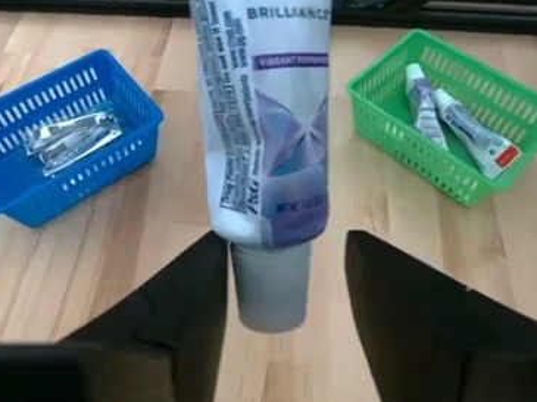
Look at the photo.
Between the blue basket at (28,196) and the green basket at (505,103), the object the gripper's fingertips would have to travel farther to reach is the green basket.
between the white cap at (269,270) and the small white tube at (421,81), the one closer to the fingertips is the white cap.
